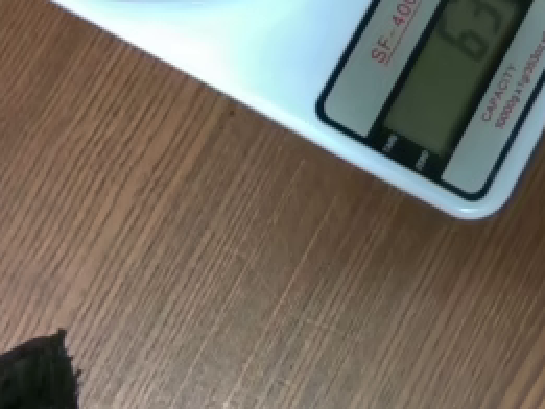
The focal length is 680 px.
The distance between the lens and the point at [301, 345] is 218 mm.
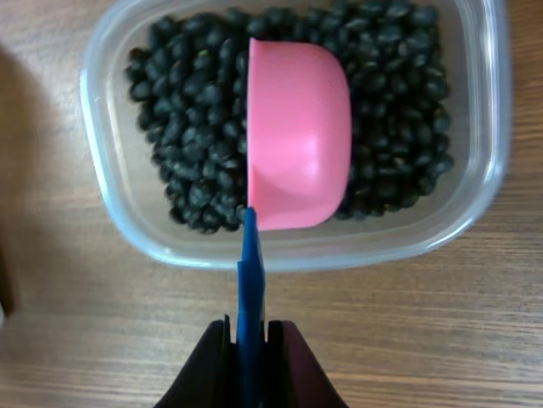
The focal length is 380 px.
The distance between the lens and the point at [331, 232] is 161 mm.
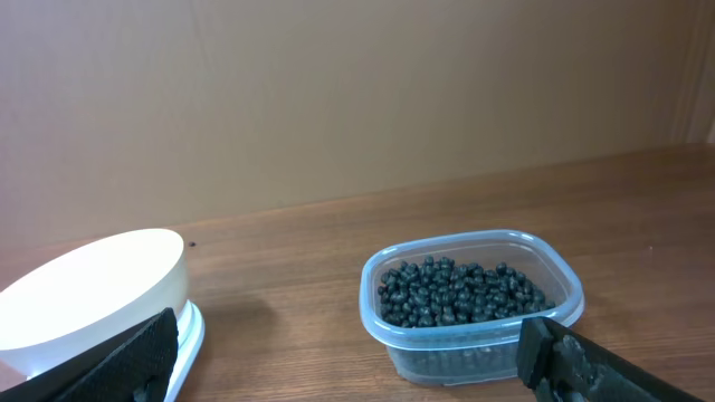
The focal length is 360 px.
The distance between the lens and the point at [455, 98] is 570 mm.
